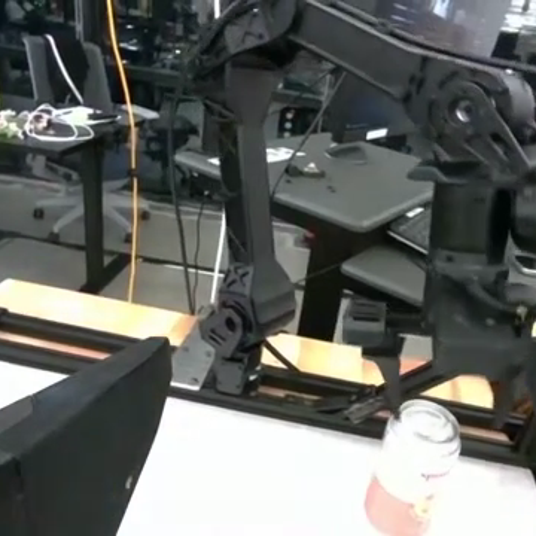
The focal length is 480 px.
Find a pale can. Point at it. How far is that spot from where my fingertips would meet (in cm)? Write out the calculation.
Where the fingertips would meet: pixel (343, 357), depth ≈ 11.0 cm
Pale can: pixel (414, 469), depth ≈ 40.4 cm
Forward = object depth - fingertip depth = 40.4 - 11.0 = 29.4 cm
Right of the fingertips ≈ 8.7 cm
Down from the fingertips ≈ 14.7 cm
Total distance = sqrt(forward^2 + right^2 + down^2) = sqrt(29.4^2 + 8.7^2 + 14.7^2) = 34.0 cm
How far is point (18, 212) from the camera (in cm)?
293.7
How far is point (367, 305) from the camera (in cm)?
40.7
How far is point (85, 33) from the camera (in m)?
2.955
